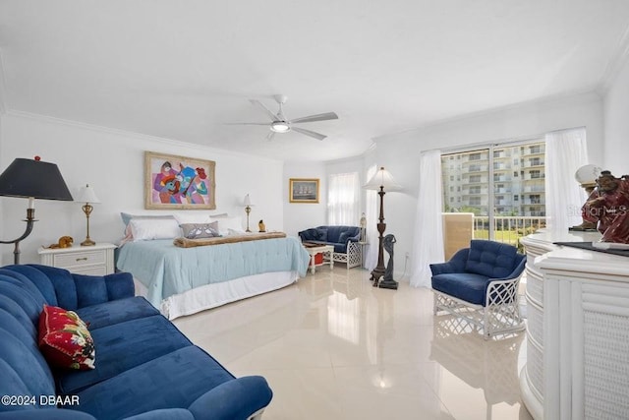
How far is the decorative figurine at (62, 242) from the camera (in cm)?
340.4
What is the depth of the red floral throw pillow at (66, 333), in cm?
118.2
